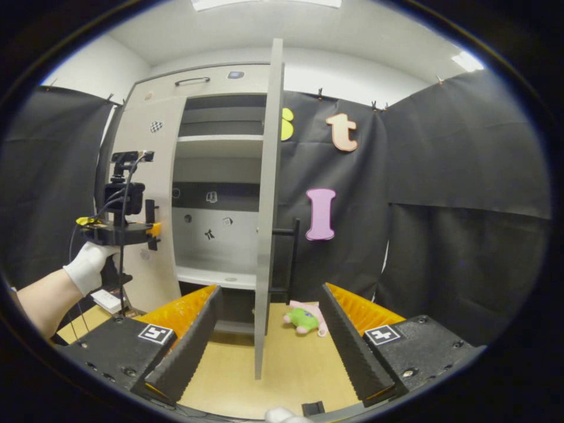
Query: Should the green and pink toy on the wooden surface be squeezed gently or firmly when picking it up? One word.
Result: Gently
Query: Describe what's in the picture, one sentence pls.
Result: A gripper with black and orange jaws faces an open pale cabinet with shelves, with black curtains and colorful letters behind it and a gloved hand holding a black device on the left.
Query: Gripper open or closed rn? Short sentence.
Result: The gripper is open.
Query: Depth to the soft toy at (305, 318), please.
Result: about 680 mm
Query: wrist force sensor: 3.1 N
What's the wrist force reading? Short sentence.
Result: The wrist force sensor reads 3.1 N.
